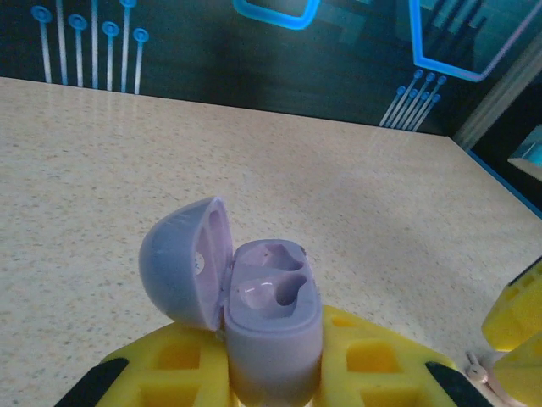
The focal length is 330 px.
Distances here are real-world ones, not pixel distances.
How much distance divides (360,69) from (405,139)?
205 millimetres

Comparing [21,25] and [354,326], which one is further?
[21,25]

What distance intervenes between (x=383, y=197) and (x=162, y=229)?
48.8 centimetres

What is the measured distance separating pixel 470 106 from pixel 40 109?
862mm

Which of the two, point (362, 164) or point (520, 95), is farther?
point (520, 95)

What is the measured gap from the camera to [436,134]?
0.81 m

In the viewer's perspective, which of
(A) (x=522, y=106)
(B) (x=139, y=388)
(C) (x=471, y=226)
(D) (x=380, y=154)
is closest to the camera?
(B) (x=139, y=388)

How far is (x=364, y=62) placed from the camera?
595 mm

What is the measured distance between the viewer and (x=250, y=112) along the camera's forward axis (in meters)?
0.57

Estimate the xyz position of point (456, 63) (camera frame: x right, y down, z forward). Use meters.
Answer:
(0.384, -0.288, 0.673)

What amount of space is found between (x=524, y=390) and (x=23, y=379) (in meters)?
0.28

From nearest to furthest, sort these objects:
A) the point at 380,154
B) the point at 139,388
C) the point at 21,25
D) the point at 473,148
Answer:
1. the point at 139,388
2. the point at 21,25
3. the point at 380,154
4. the point at 473,148

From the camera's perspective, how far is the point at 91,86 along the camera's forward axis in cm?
46.4

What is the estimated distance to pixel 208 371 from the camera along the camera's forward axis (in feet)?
0.19

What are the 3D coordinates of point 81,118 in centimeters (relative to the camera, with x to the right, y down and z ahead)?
(-23.8, -10.6, 41.0)

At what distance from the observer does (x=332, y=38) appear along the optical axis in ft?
1.78

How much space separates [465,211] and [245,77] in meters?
0.44

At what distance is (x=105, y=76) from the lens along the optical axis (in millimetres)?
461

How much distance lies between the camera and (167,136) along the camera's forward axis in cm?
44.2

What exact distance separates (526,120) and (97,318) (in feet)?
2.95

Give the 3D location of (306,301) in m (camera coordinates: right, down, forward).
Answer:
(0.007, 0.020, 0.068)

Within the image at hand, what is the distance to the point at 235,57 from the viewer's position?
1.665 feet

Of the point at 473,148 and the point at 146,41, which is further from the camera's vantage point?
the point at 473,148
